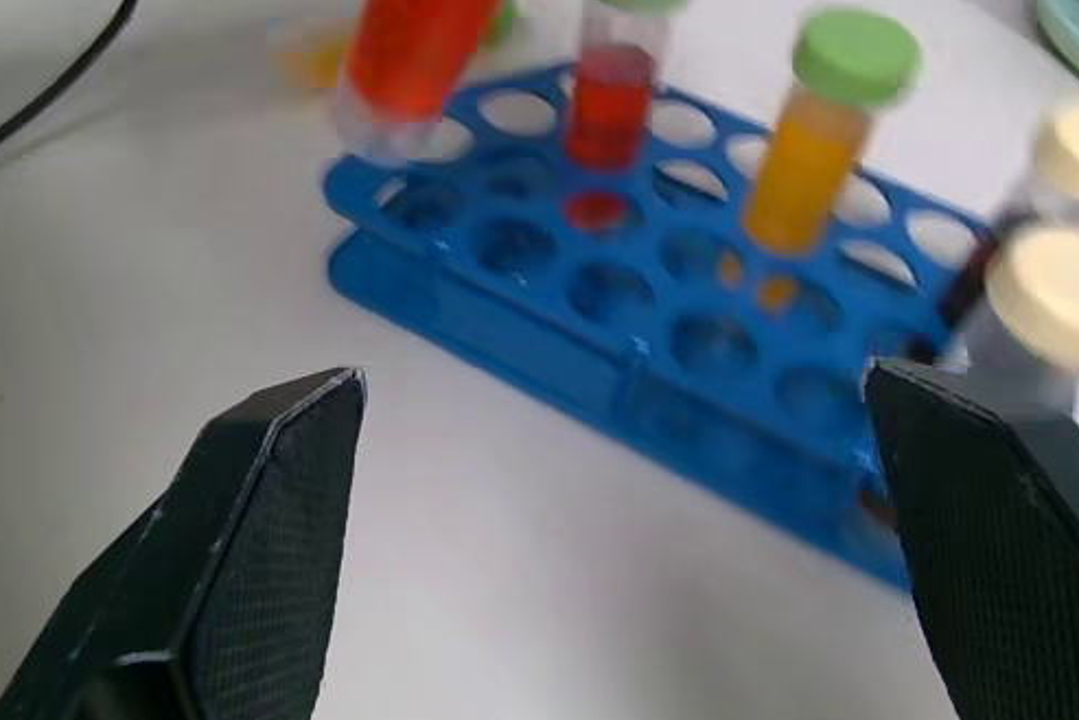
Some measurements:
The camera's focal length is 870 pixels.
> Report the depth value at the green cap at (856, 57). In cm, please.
Estimated at 23.4 cm.
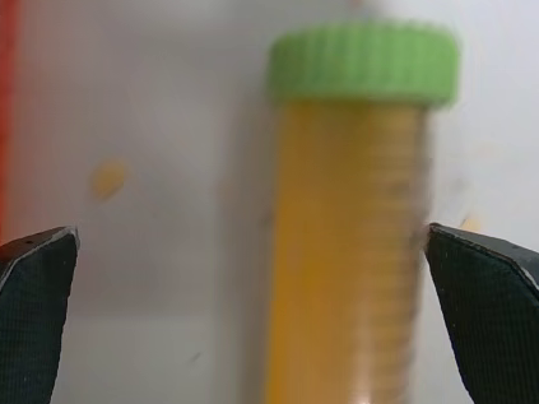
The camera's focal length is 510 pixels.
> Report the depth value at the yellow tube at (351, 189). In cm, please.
Estimated at 9.2 cm.
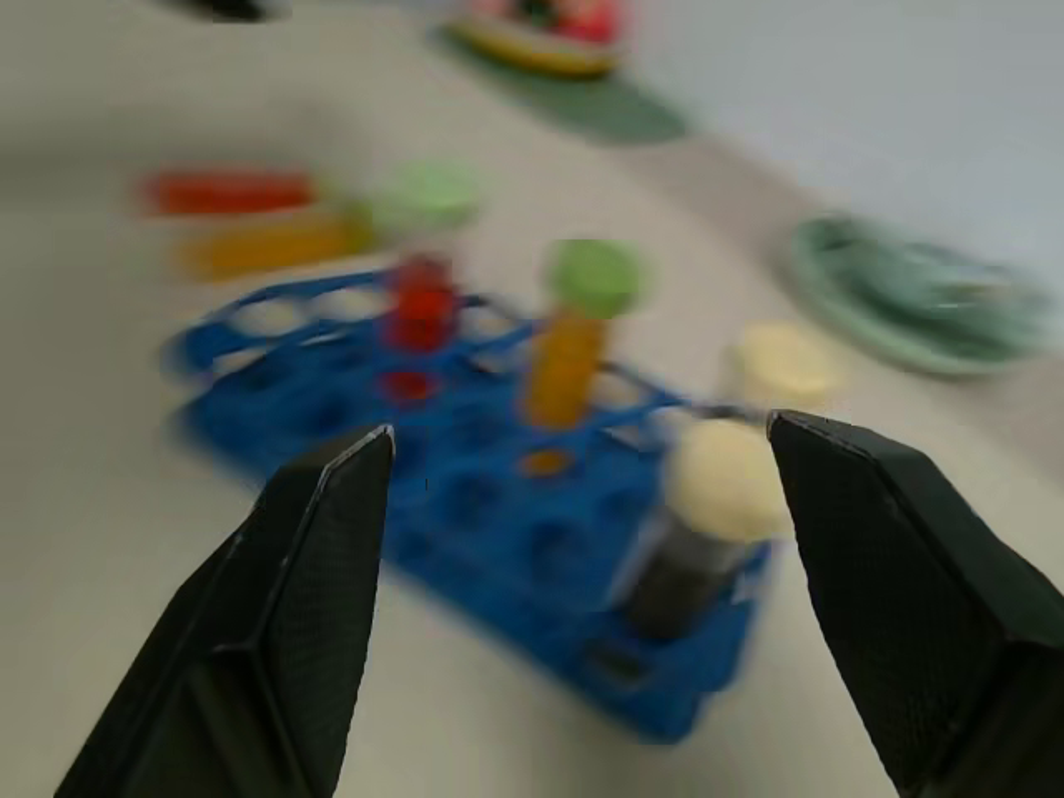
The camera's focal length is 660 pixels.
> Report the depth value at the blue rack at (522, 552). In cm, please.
Estimated at 22.4 cm.
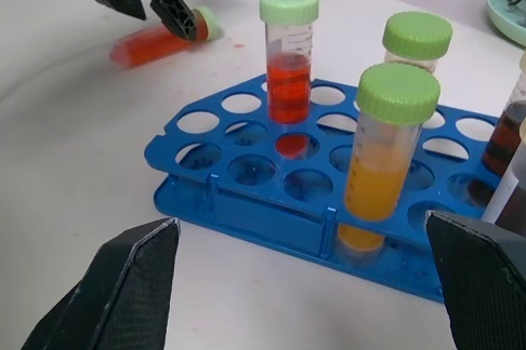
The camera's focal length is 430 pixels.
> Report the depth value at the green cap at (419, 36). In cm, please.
Estimated at 21.3 cm.
